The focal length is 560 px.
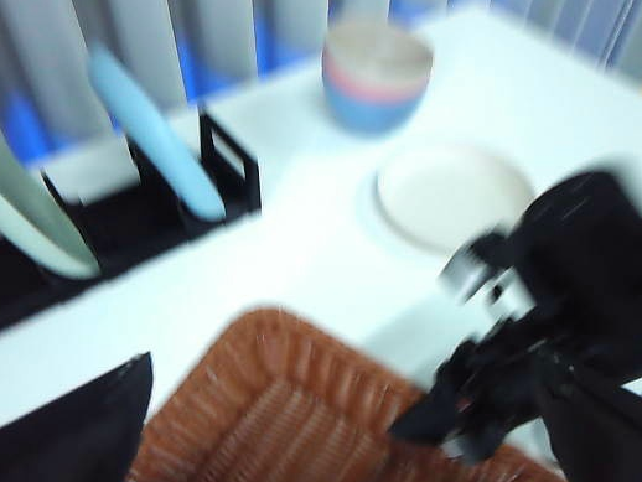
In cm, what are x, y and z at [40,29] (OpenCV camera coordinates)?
(-31.9, -24.1, 66.6)

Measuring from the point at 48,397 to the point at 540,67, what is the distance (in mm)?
892

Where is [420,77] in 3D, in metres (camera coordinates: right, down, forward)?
(0.129, -0.211, 0.729)

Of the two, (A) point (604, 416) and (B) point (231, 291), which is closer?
(A) point (604, 416)

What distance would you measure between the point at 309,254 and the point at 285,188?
11.6 cm

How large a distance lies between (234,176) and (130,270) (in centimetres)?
16.3

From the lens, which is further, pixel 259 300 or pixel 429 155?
pixel 429 155

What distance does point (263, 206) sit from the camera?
2.323ft

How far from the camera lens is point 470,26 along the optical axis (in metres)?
1.058

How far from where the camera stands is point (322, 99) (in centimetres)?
87.3

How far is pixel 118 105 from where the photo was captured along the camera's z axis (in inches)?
20.58

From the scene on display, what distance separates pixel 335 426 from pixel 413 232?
268 millimetres

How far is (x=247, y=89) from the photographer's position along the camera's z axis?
34.60 inches

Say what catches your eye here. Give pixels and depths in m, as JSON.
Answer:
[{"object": "black rack", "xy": [127, 219], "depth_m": 0.652}]

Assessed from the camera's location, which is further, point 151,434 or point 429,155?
point 429,155

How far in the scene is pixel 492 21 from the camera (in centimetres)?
107.9

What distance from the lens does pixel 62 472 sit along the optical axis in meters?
0.095

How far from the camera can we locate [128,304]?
0.597 metres
